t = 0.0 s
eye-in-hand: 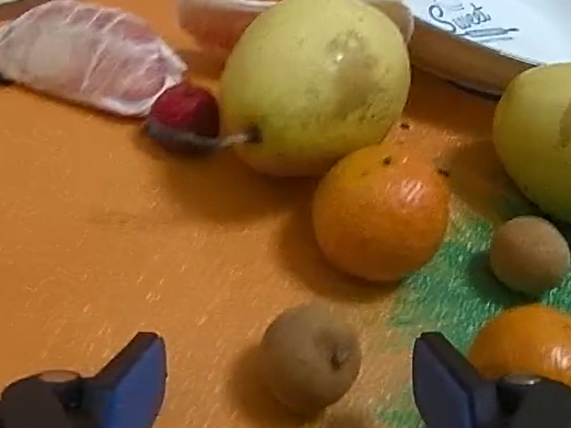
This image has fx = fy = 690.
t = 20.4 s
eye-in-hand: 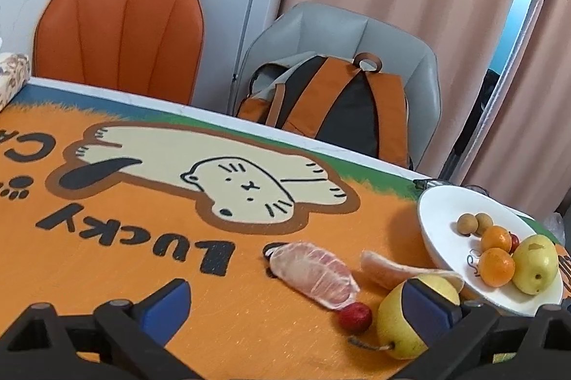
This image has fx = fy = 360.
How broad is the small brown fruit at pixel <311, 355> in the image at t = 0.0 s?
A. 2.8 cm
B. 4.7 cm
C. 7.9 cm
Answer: A
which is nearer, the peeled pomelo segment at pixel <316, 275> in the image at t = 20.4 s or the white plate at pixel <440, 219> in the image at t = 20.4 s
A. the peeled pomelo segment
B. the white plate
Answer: A
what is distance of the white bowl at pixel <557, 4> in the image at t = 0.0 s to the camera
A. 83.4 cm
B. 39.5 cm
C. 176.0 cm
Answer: B
